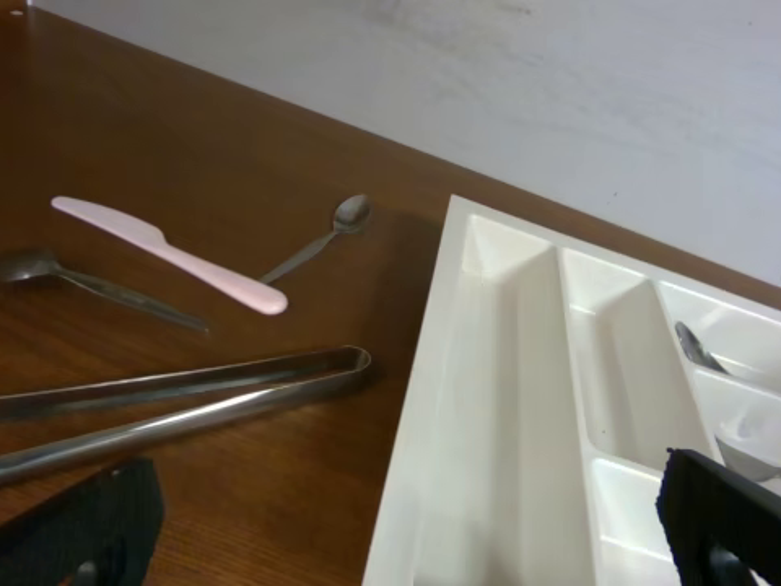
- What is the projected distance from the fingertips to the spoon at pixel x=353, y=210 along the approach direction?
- 37.7 cm or so.
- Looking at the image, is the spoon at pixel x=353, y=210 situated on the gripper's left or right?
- Left, as far as I can tell.
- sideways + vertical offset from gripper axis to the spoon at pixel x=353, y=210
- Move 5.4 cm to the left and 6.6 cm down.
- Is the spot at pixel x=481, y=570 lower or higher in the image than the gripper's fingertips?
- The spot at pixel x=481, y=570 is lower in the image.
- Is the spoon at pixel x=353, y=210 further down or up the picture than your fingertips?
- The spoon at pixel x=353, y=210 is further up in the picture.
